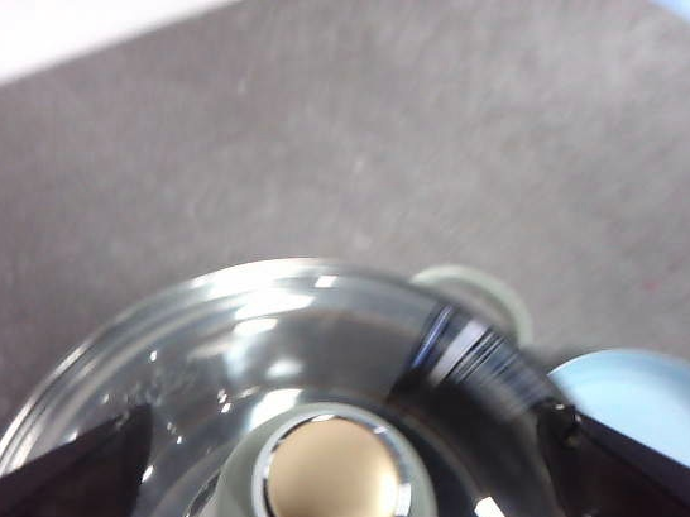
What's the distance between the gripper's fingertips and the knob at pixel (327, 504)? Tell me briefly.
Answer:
The knob at pixel (327, 504) is located 4.7 centimetres from the end effector's fingertips.
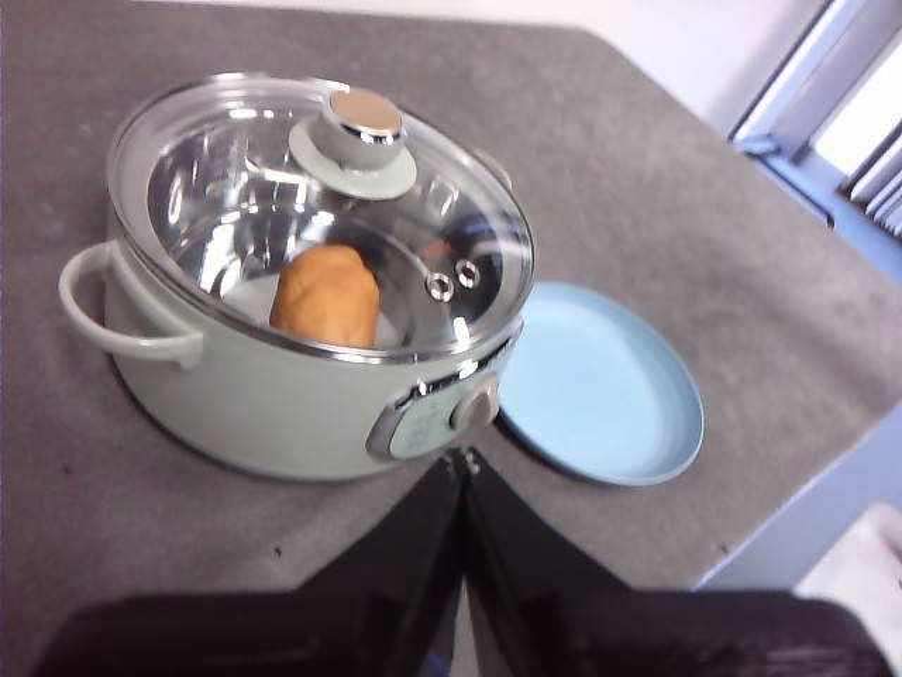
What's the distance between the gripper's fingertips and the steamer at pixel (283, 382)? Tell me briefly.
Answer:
The steamer at pixel (283, 382) is located 19.2 centimetres from the end effector's fingertips.
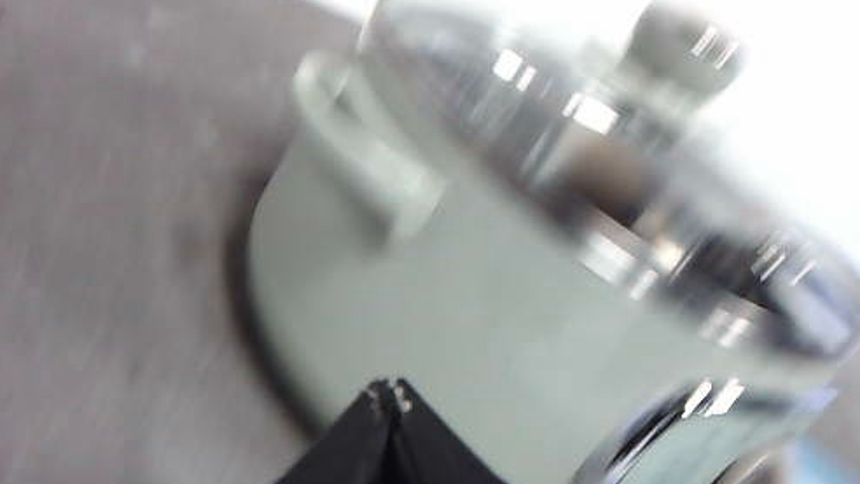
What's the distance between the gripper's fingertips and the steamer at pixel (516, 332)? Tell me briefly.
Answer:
The steamer at pixel (516, 332) is located 12.8 centimetres from the end effector's fingertips.
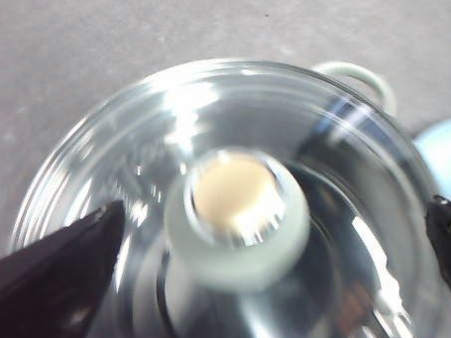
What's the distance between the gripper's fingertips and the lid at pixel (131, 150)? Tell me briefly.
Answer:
The lid at pixel (131, 150) is located 17.5 centimetres from the end effector's fingertips.
